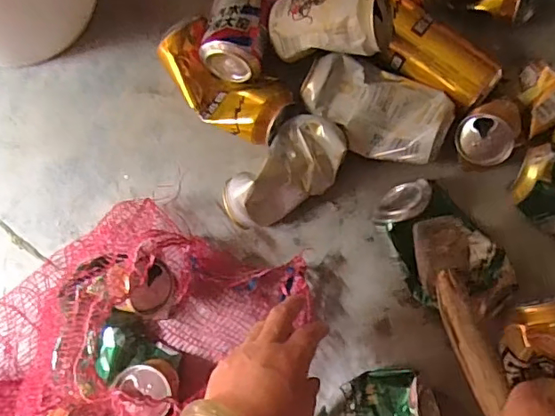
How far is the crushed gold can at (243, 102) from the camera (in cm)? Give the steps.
Endpoints: (163, 36), (277, 127)
True span ≈ 15.5 cm
Span in pixels = √((277 - 163)² + (127 - 36)²) = 146 px
Focal length ≈ 540 px
Distance = focal length · true span / span in pixels = 540 · 15.5 / 146 = 57.3 cm
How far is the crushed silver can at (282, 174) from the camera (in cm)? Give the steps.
Endpoints: (336, 125), (238, 225)
True span ≈ 14.1 cm
Span in pixels = √((336 - 238)² + (225 - 125)²) = 140 px
Distance = focal length · true span / span in pixels = 540 · 14.1 / 140 = 54.4 cm
